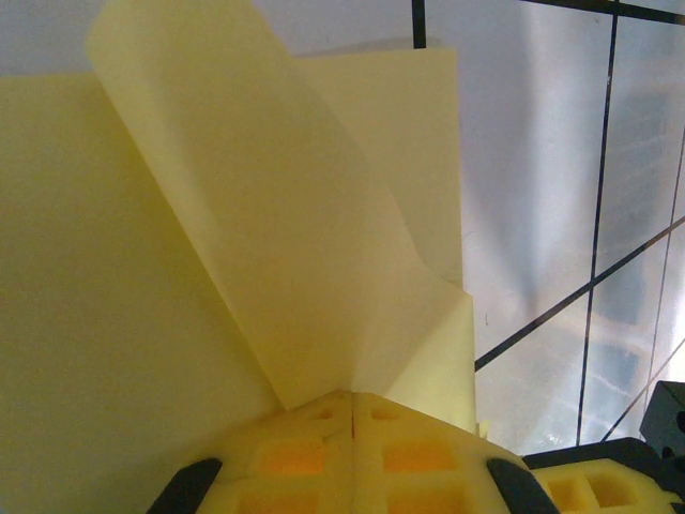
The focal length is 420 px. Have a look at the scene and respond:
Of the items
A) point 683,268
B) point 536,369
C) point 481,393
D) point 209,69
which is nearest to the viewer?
point 209,69

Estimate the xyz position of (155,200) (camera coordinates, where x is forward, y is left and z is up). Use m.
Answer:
(0.061, 0.027, 0.009)

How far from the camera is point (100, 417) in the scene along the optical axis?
0.06 m

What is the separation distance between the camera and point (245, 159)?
6.8cm

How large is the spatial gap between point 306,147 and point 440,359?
0.07 m

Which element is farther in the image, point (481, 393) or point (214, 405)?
point (481, 393)

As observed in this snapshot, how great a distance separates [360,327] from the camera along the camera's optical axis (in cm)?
9.1

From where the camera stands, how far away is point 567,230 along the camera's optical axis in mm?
149

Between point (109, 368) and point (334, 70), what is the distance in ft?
0.20

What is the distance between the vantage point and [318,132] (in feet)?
0.25

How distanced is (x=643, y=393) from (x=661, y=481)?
175 millimetres

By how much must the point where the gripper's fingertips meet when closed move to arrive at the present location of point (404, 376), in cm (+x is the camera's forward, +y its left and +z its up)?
(0.9, -1.4, 0.6)

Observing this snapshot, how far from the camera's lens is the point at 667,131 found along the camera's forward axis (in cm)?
19.6

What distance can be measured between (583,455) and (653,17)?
163 mm

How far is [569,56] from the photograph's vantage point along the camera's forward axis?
0.420 feet

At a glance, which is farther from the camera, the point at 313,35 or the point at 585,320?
the point at 585,320

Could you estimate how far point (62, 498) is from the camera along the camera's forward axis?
0.06 m

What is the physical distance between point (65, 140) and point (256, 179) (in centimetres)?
2.7

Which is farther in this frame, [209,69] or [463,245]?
[463,245]

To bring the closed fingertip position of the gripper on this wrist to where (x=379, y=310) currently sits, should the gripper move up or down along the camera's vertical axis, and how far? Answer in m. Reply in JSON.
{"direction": "up", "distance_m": 0.023}

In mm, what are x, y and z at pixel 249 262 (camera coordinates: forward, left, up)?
(73, 16, -1)

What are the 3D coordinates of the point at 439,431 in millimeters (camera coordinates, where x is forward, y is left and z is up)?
(73, -17, -30)

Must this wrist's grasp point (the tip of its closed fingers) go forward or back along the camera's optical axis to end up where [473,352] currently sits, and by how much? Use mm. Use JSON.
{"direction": "forward", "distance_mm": 28}

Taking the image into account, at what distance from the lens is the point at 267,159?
0.07 metres

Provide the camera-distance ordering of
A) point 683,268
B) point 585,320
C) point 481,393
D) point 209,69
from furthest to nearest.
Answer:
point 683,268 > point 585,320 > point 481,393 > point 209,69

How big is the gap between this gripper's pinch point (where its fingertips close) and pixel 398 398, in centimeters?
1.6

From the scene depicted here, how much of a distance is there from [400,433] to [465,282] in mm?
54
